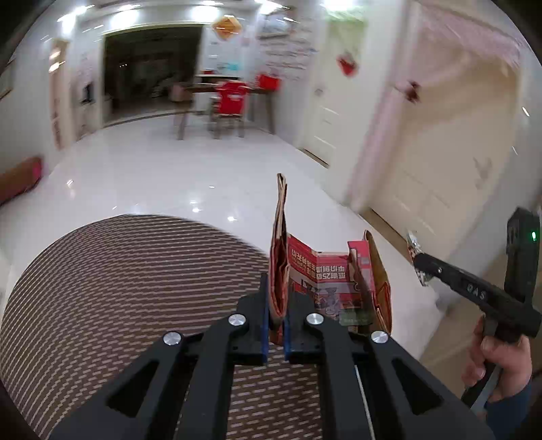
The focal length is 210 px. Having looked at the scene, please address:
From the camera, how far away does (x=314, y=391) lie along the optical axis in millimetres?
168

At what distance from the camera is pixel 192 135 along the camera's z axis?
2645 mm

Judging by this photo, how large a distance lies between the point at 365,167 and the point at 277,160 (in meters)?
1.111

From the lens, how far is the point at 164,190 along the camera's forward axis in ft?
5.106

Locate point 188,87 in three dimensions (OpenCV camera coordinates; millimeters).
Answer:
(-1153, -1864, 2199)

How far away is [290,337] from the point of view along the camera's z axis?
0.074 m

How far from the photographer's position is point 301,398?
160 millimetres

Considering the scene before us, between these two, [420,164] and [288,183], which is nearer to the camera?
[420,164]

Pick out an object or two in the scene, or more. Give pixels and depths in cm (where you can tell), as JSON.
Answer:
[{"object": "torn red-and-brown cardboard box", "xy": [325, 274], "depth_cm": 15.4}, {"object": "round brown dotted tabletop", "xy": [118, 288]}]

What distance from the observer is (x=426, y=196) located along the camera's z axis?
1.345m

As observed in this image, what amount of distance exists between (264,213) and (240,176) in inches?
22.12

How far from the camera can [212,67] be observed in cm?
318.1

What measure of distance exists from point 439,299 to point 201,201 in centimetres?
199.5

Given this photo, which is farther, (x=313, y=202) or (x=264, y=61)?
(x=264, y=61)

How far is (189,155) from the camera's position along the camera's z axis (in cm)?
211.2

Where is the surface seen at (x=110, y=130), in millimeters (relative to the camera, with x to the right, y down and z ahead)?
(-3085, -1811, 2737)

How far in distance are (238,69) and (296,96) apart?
6.772 feet

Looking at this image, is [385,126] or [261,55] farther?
[261,55]
